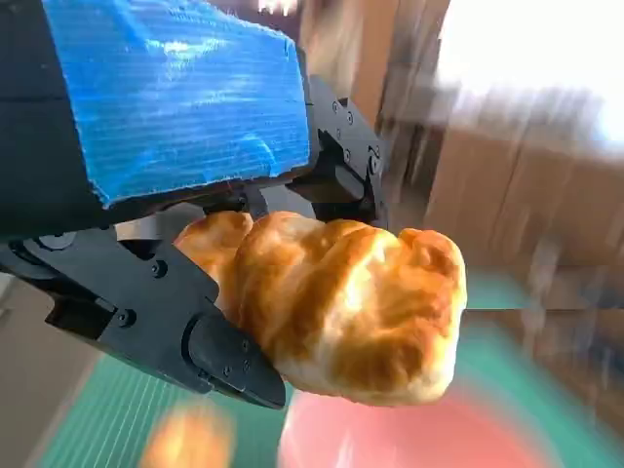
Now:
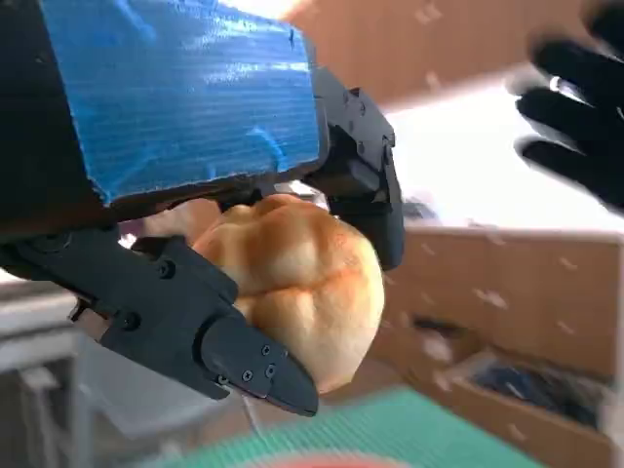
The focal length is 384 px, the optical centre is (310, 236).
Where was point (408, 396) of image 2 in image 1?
[484, 338]
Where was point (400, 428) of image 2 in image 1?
[470, 359]
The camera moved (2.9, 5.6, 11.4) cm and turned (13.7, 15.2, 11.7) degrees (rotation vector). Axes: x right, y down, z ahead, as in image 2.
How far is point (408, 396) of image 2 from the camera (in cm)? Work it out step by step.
In image 1: (484, 338)
Lens distortion: small
Corrected for the turn = (484, 338) rotated by (-13.7, -15.2, -11.7) degrees = (407, 402)
Disparity in y = 402 - 396 = 6 px, too small to triangulate
Depth by eye ≈ 49.6 cm
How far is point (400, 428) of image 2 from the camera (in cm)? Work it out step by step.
In image 1: (470, 359)
Lens distortion: small
Corrected for the turn = (470, 359) rotated by (-13.7, -15.2, -11.7) degrees = (401, 428)
Disparity in x = 401 - 400 = 1 px, too small to triangulate
Depth by eye ≈ 42.4 cm
